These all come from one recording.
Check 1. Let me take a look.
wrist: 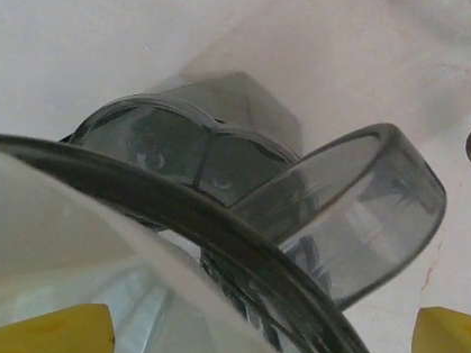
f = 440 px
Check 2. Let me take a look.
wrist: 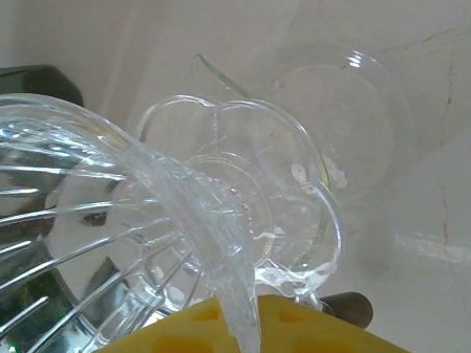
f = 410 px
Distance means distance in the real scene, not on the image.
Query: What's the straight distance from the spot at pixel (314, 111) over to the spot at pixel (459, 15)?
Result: Estimated: 9.1 cm.
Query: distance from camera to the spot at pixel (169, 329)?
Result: The spot at pixel (169, 329) sits about 7.4 cm away.
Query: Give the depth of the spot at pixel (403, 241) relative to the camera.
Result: 24.4 cm or so.
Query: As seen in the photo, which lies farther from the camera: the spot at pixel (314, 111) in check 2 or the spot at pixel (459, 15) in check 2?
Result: The spot at pixel (314, 111) in check 2, it's more distant.
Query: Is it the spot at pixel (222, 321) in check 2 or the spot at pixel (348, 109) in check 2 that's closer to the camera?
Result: Closer: the spot at pixel (222, 321) in check 2
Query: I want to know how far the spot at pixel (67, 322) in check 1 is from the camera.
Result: 8.2 cm from the camera.
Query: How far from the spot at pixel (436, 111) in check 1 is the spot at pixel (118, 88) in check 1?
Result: That's roughly 15.6 cm.
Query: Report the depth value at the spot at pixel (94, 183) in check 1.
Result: Roughly 8.3 cm.
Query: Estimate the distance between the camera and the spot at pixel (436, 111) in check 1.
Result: It's about 20.6 cm away.
